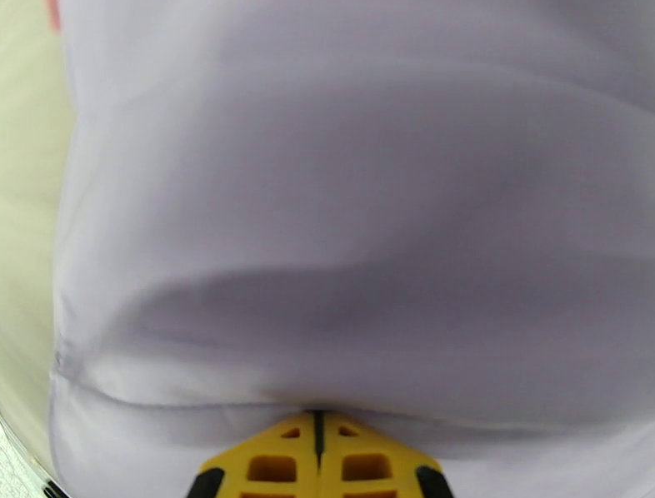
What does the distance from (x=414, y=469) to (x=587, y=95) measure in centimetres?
10.1

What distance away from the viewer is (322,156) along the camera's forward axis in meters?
0.088

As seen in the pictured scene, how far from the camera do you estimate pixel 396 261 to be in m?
0.085

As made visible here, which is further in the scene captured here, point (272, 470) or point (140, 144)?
point (140, 144)

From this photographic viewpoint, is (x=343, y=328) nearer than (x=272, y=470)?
No

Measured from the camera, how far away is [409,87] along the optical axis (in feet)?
0.265

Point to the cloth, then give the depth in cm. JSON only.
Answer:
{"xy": [367, 164], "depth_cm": 8.6}

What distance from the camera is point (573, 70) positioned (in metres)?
0.065

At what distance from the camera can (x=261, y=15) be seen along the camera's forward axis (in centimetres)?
8.6

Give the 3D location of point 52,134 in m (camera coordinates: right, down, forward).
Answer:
(-0.139, -0.059, 0.125)

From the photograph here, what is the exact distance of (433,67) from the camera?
3.08 inches

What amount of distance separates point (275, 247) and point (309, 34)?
0.061 metres

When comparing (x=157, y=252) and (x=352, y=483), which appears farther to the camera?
(x=157, y=252)

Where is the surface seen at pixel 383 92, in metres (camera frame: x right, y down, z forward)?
(0.014, -0.040, 0.083)

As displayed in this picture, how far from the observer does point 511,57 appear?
7.1cm

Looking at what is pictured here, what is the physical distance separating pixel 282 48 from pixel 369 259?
0.064 meters

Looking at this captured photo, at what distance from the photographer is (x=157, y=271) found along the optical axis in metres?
0.105

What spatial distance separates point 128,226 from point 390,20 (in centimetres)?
10.5
